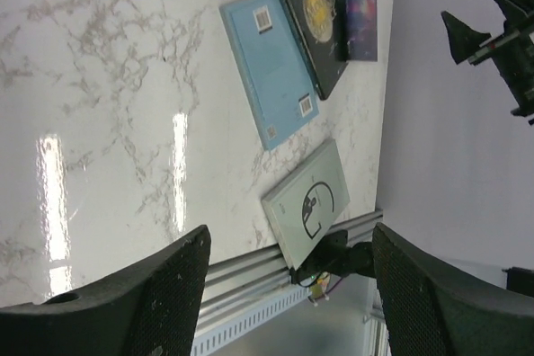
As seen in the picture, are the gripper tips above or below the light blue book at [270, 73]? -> below
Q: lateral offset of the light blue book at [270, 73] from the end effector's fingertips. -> left by 3.2 cm
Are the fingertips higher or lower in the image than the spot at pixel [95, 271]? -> higher
